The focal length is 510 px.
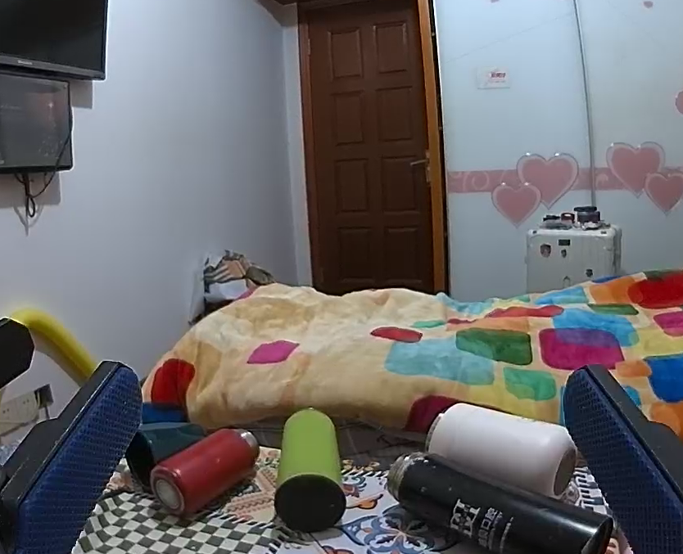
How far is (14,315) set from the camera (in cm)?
127.2

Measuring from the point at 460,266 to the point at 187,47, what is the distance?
1.648 m

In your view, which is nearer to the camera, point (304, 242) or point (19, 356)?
point (19, 356)

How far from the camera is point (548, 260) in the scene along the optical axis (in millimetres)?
1859

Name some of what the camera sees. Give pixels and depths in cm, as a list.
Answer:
- wardrobe (578,96): 201.0 cm

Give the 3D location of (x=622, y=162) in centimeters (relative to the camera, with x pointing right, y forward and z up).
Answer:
(127.2, 199.3, 49.4)

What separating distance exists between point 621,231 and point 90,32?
90.92 inches

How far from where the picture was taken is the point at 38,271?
4.575 feet

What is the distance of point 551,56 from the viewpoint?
2010 millimetres

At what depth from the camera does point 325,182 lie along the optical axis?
3.144 m

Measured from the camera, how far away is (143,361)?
74.07 inches

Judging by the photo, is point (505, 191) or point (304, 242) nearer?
point (505, 191)

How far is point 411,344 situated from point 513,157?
1.574 meters

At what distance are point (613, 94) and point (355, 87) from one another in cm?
157.1

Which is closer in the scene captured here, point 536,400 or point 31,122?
point 536,400

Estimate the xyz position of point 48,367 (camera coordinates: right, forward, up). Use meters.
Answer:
(-0.937, 1.420, -0.309)

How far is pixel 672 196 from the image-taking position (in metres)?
1.930

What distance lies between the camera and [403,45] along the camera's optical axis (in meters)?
2.786
